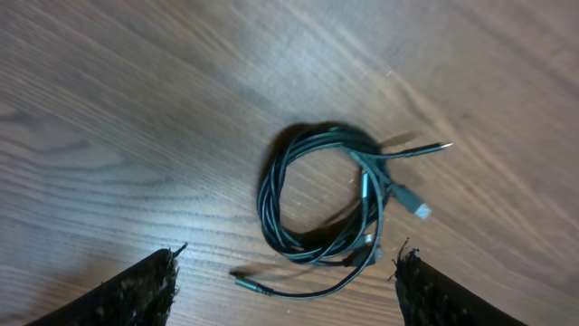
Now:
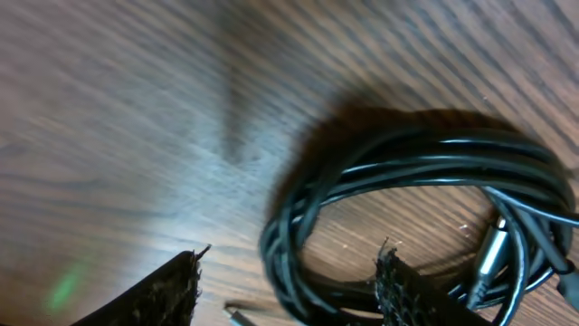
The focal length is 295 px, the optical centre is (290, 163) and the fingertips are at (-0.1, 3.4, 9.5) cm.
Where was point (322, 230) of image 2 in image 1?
[285, 193]
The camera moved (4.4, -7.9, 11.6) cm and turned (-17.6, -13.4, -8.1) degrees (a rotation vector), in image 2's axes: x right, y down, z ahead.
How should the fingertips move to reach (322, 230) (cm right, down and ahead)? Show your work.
In image 1: (285, 193)
Lens distortion: small
With the camera's turn undone = (285, 193) rotated by (17.6, 13.4, 8.1) degrees = (358, 105)
Parallax in y = 105 − 230 = -125 px
Pixels from centre = 105 − 163 = -58 px
Depth = (focal length × move down − pixels from centre × move ahead) / parallax = (295 × (-7.9) − (-58) × 11.6) / (-125) = (-2330.5 − (-672.8)) / (-125) = -1657.7 / (-125) = 13.3 cm
Right of the camera = (x − centre x) × depth / focal length = (322 − 290) × 13.3 / 295 = 1.4 cm
Down from the camera = (y − centre y) × depth / focal length = (230 − 163) × 13.3 / 295 = 3.0 cm
From the fingertips = (right, down, depth) − fingertips = (1.4, 3.0, 13.3) − (-0.1, 3.4, 9.5) = (1.5, -0.4, 3.8) cm
Would closing now pinch that exact spot? no
